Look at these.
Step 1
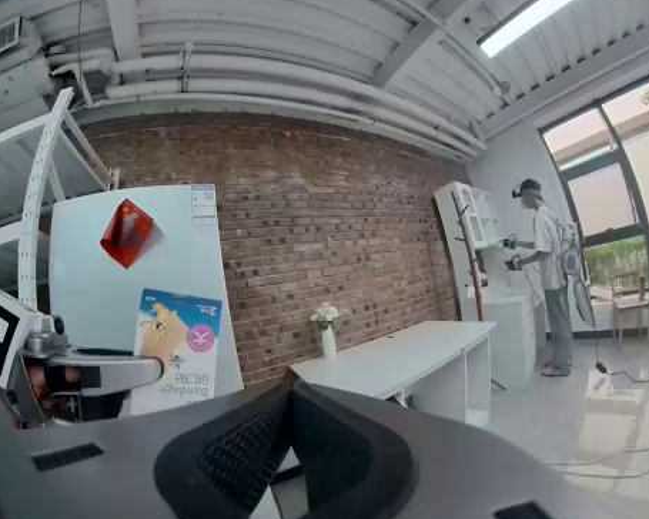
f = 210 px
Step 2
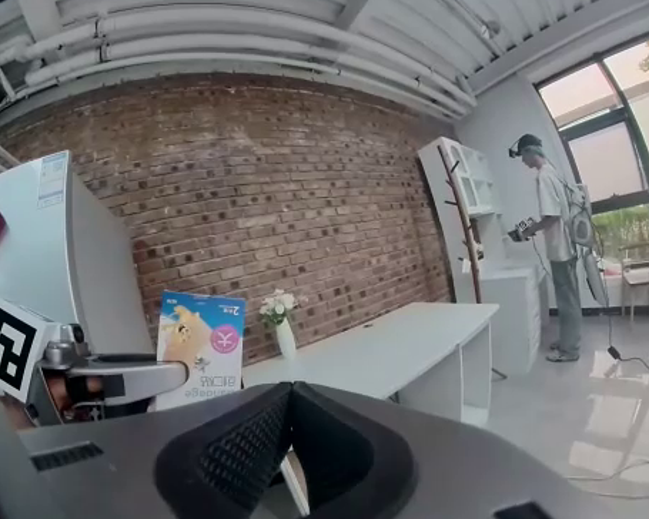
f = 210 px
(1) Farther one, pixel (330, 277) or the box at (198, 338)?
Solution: Pixel (330, 277)
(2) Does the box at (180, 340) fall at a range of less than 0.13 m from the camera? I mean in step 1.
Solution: No
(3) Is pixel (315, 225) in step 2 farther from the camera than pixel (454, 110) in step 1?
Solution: No
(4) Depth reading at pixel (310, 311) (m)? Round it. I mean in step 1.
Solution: ~1.3 m
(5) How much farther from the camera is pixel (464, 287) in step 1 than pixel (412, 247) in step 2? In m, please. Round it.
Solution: 0.3 m
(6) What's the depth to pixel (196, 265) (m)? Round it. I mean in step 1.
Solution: ~0.5 m
